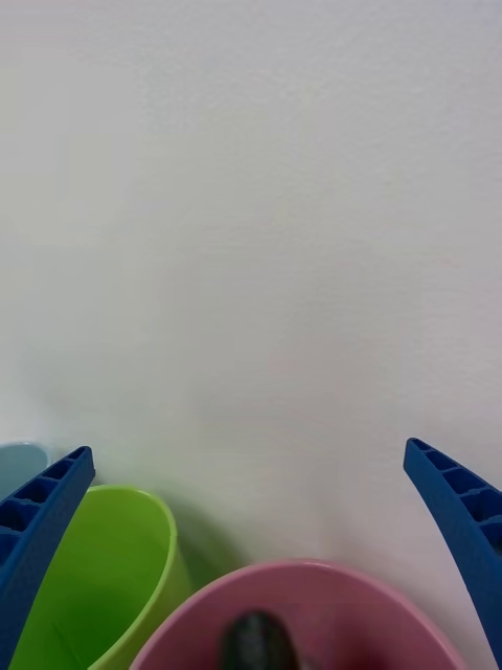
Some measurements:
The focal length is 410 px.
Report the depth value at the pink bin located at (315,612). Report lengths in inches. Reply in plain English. In camera coordinates, the pink bin located at (315,612) has a depth of 9.7 in.
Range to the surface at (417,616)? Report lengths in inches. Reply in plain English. The surface at (417,616) lies at roughly 7.8 in from the camera.
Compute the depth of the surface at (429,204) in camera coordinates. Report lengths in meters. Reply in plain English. The surface at (429,204) is at a depth of 0.169 m.
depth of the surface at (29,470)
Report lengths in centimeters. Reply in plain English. The estimated depth of the surface at (29,470) from the camera is 44.4 cm.
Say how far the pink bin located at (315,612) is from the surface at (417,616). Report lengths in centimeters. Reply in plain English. A straight line from the pink bin located at (315,612) to the surface at (417,616) would be 7.1 cm long.
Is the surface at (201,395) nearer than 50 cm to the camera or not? yes
